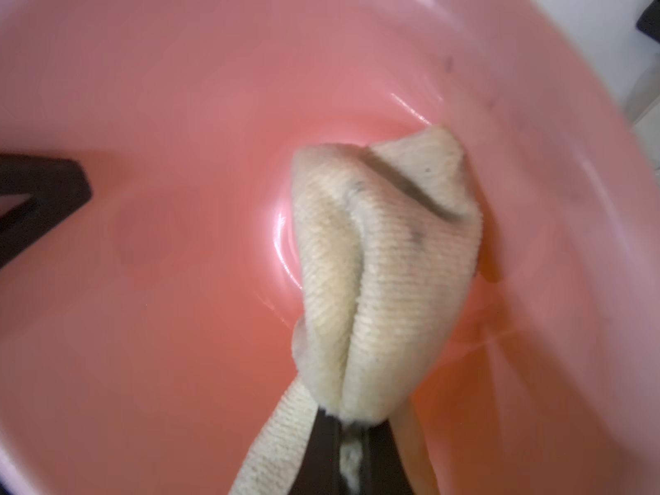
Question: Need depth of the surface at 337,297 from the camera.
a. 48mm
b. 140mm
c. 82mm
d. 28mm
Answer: c

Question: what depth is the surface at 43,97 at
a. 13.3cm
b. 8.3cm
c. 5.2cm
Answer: b

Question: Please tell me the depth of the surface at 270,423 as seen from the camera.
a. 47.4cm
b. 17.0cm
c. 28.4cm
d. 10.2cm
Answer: d

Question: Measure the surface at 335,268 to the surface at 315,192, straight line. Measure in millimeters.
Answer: 22mm

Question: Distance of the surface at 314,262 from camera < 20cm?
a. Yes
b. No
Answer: a

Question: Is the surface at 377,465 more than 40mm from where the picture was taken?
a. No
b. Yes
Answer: b

